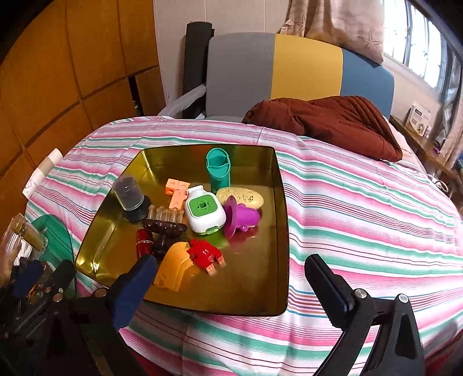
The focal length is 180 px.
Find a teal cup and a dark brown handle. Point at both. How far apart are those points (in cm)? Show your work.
Teal cup: at (218, 169), depth ≈ 26.0 cm
Dark brown handle: at (163, 227), depth ≈ 20.0 cm
Difference across the image ≈ 10.0 cm
Depth difference = 26.0 − 20.0 = 6.0 cm
Straight-line distance = √(difference across the image² + depth difference²) = √(10.0² + 6.0²) = 11.7 cm
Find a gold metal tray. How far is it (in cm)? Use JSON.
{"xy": [255, 292], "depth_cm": 19.7}
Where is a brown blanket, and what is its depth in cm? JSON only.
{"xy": [327, 121], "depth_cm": 40.9}
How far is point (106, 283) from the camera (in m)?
0.192
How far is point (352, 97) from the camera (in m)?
0.476
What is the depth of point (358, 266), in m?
0.204
